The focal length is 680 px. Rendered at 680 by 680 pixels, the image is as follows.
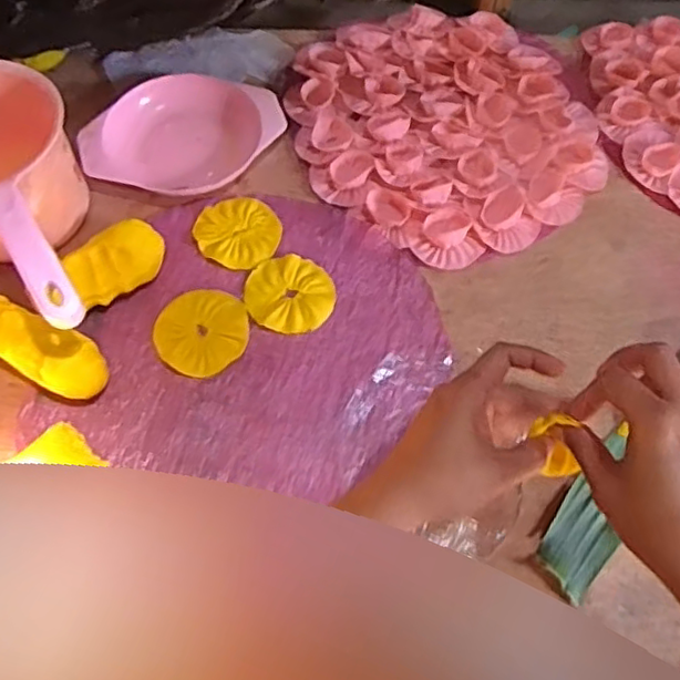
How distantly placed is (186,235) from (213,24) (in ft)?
0.870

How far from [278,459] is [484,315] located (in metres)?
0.219

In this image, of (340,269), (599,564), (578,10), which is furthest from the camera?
(578,10)

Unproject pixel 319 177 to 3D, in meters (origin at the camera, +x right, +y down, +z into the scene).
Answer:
(-0.019, -0.163, 0.667)

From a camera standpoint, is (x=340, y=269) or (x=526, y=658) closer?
(x=340, y=269)

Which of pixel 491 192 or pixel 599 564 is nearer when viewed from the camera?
pixel 599 564

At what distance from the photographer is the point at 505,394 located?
0.439 m

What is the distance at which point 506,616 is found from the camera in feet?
2.515

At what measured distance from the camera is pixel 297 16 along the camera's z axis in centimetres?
89.0

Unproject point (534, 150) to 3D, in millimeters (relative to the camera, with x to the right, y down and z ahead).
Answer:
(202, -198, 673)

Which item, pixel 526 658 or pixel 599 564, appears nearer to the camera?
pixel 599 564

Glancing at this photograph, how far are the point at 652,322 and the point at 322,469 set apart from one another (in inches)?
12.82

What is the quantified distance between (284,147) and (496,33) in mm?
284

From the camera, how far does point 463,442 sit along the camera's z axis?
0.404 m

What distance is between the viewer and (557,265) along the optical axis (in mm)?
632

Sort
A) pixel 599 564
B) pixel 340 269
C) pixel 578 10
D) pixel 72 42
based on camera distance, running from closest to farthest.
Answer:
pixel 599 564 < pixel 340 269 < pixel 72 42 < pixel 578 10

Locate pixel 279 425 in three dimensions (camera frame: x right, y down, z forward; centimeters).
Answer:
(-4.7, 6.7, 57.6)

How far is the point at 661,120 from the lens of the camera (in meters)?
0.685

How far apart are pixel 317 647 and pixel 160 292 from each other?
0.431m

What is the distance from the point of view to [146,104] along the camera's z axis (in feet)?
2.240

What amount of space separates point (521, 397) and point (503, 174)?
11.75 inches

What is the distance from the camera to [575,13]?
0.938 metres

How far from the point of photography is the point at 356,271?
2.066 ft
